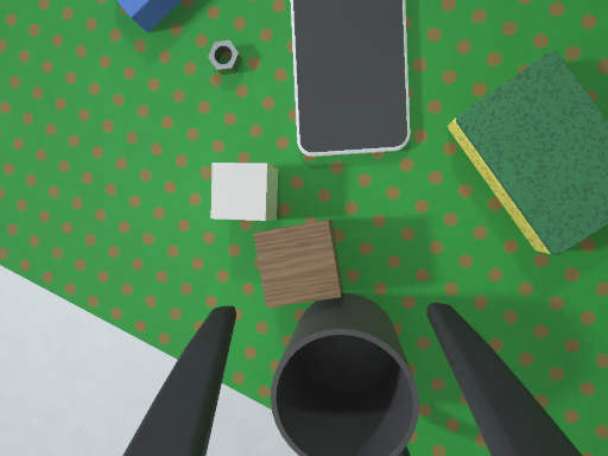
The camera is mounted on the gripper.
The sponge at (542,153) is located 183 millimetres from the end effector's fingertips.
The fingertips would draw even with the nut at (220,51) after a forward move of 200 millimetres.
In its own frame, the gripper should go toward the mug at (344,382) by 22 millimetres right and 141 millimetres down.
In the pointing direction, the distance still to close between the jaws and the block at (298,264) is 93 millimetres.
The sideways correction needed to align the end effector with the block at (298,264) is 11 millimetres left.
